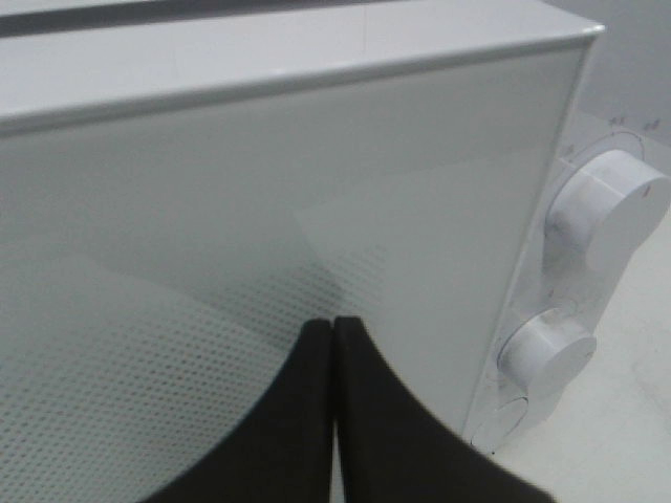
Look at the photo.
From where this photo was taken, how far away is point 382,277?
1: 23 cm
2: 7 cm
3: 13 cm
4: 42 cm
3

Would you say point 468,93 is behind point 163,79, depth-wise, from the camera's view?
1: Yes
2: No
1

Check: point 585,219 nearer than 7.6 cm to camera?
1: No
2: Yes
1

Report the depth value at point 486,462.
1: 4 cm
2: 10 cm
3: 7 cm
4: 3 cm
3

